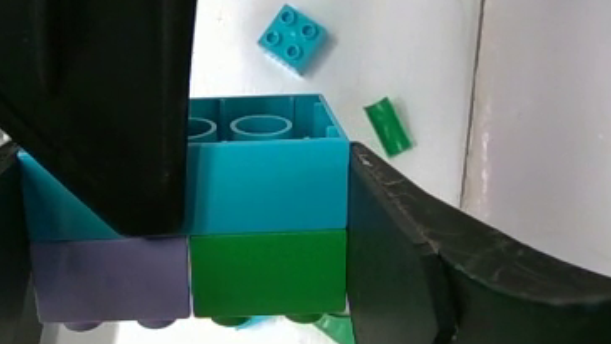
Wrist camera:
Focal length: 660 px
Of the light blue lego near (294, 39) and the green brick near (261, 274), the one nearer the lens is the green brick.
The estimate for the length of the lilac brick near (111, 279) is 3.1 centimeters.
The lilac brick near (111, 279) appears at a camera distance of 13.2 centimeters.
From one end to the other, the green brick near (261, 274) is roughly 3.1 centimeters.
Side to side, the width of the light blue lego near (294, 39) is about 3.5 centimeters.
